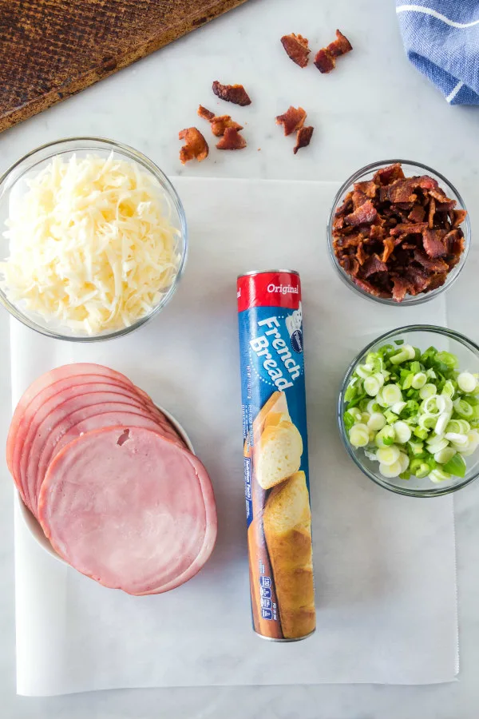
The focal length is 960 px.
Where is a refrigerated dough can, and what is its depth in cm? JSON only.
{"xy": [275, 455], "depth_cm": 66.2}
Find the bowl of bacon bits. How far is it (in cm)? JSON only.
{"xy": [399, 232], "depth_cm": 66.4}
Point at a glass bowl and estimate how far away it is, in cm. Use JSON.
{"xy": [408, 172], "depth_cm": 72.4}
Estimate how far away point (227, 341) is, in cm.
71.5
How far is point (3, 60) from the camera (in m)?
0.720
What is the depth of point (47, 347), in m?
0.703
